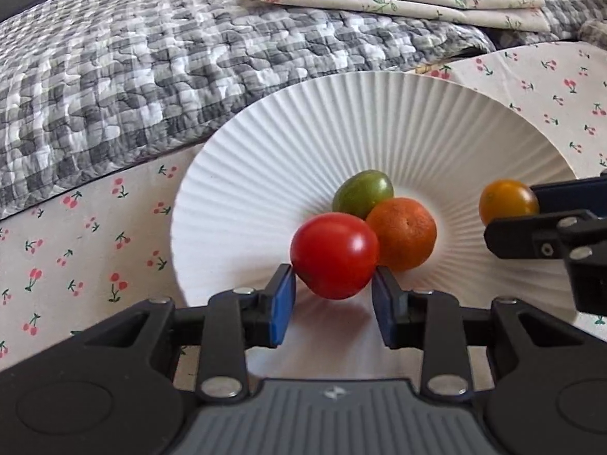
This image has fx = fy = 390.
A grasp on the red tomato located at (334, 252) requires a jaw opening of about 3.2 cm.
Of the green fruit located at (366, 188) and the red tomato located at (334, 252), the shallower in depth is the red tomato.
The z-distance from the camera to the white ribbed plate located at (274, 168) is 22.4 cm.
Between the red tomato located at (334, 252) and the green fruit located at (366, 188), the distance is 6.9 cm.
